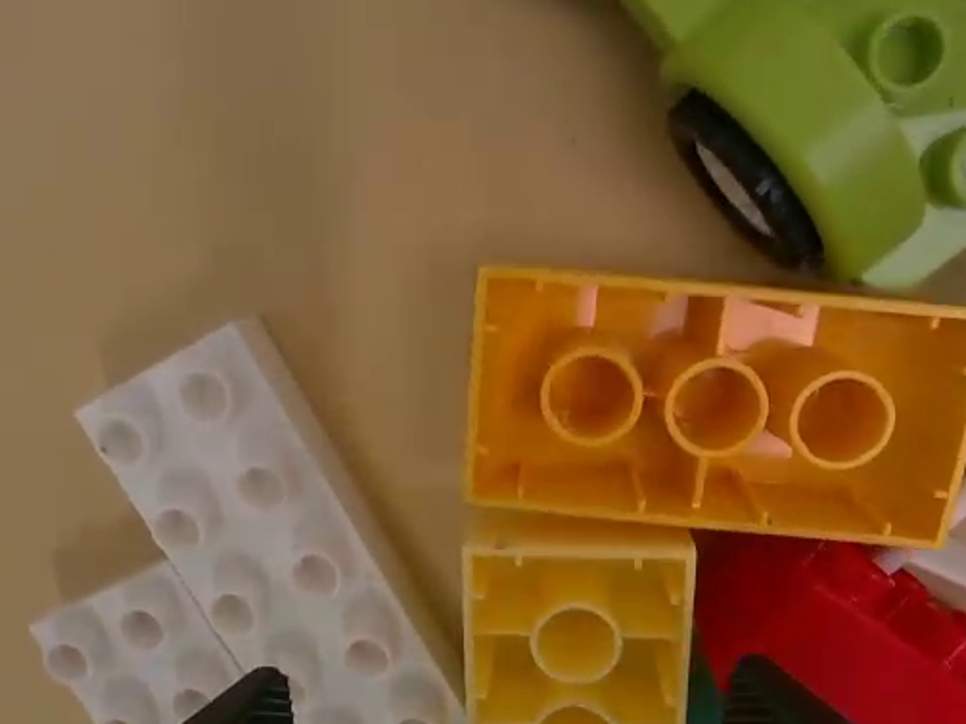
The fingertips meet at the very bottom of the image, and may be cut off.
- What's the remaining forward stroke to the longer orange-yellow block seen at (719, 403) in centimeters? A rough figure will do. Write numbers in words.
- Two centimetres.
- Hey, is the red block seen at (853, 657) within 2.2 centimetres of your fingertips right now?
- No.
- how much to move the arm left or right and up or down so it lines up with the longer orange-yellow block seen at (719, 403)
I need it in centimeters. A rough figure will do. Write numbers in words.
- Right: three centimetres, up: three centimetres.
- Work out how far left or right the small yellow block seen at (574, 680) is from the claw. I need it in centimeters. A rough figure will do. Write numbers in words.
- Right: one centimetre.
